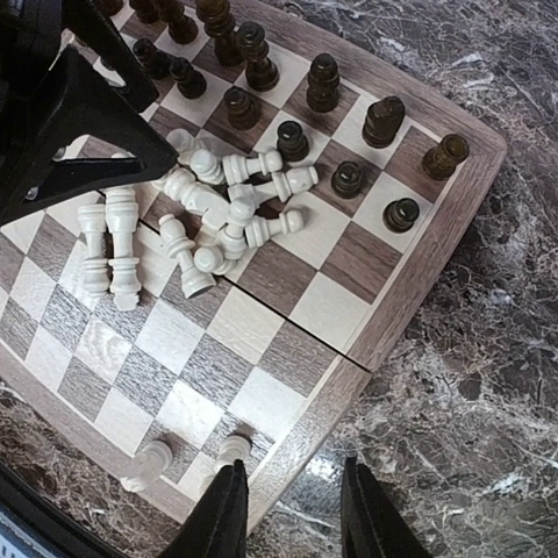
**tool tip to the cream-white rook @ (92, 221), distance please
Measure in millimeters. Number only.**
161

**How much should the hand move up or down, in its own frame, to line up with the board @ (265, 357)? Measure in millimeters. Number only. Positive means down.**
32

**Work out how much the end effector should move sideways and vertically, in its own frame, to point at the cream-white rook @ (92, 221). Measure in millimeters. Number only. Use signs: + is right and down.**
[-104, -34]

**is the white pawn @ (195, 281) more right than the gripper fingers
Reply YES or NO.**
NO

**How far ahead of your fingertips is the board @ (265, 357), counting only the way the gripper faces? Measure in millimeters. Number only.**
98

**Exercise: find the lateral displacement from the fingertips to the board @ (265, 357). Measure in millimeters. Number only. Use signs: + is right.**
-14

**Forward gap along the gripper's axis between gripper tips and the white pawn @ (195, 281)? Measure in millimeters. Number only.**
101

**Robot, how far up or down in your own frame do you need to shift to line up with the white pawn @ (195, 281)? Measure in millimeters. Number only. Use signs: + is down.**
-8

